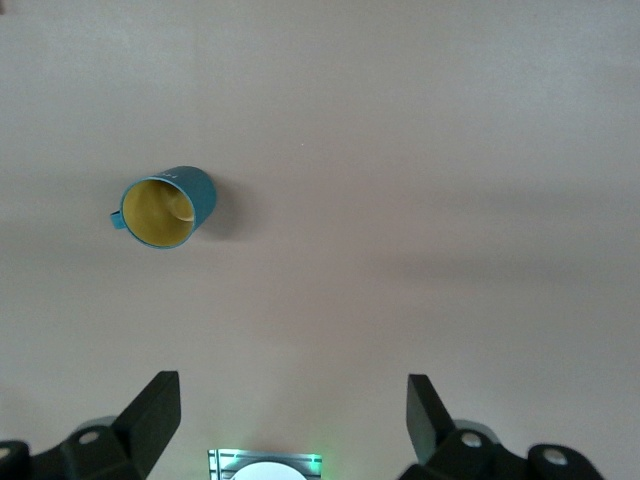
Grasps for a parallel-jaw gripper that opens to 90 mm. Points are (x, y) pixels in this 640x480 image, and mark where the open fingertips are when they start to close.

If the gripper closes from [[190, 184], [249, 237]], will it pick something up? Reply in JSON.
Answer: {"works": false, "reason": "finger_hits_object"}

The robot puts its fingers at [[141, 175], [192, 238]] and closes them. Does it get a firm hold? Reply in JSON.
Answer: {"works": true}

